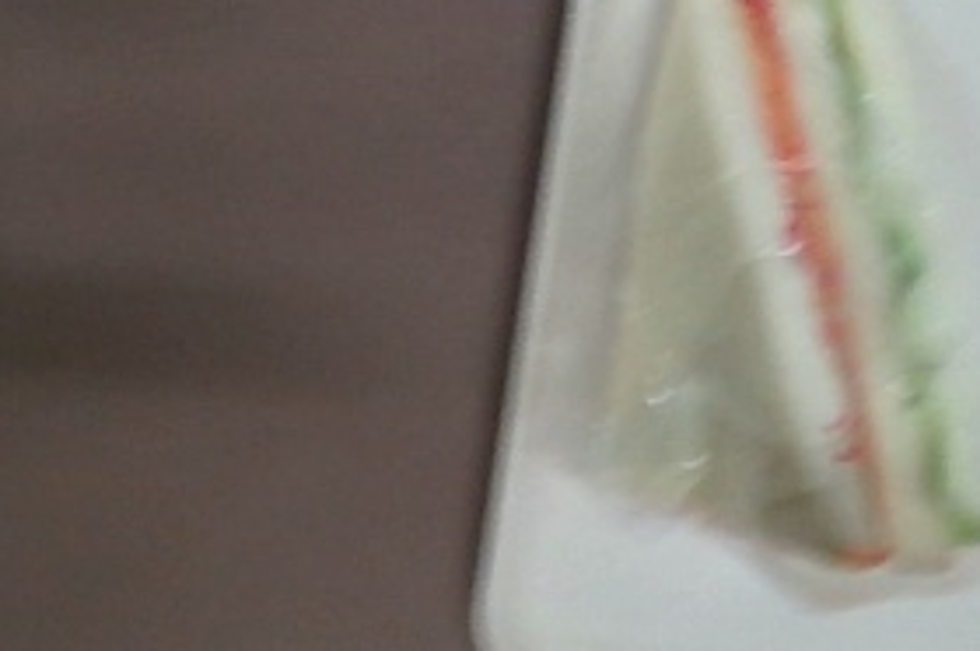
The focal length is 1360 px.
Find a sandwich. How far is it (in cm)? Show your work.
Pixel: (789, 379)
Edge pixels: (628, 257), (936, 257)
Size in the image = 936 − 628 = 308 px
Actual size ≈ 7.4 cm
Depth = focal length × actual size / size in the image = 1360 × 7.4 / 308 = 32.7 cm
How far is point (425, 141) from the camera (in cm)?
35.3
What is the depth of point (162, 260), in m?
0.369
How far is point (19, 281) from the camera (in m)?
0.375
